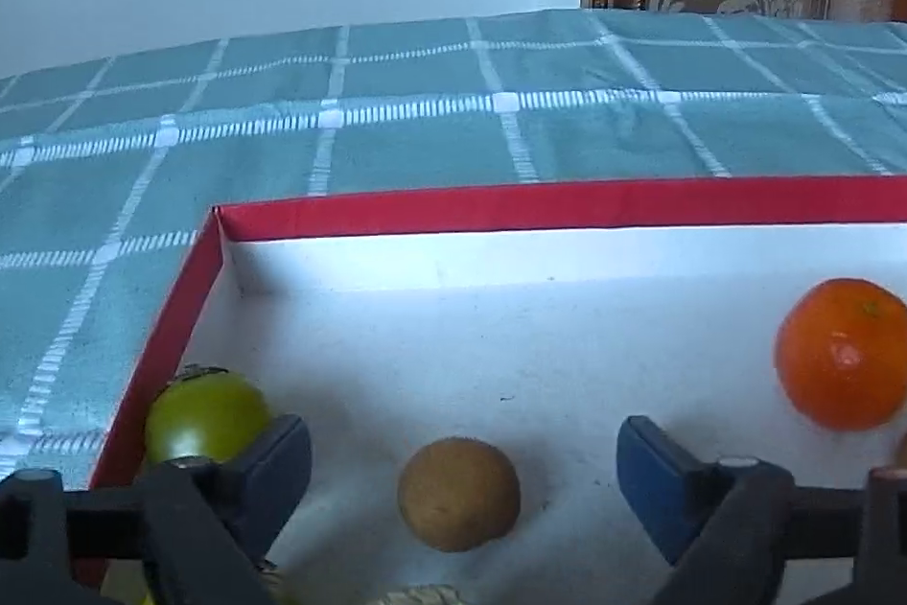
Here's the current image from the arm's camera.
If the green tomato-like fruit at pixel 204,414 were nudged slightly to the left in the image, would the gap between it and the brown round fruit at pixel 458,495 in the photo shrink? no
Which vertical edge of the picture, left or right, is nearest to the green tomato-like fruit at pixel 204,414? left
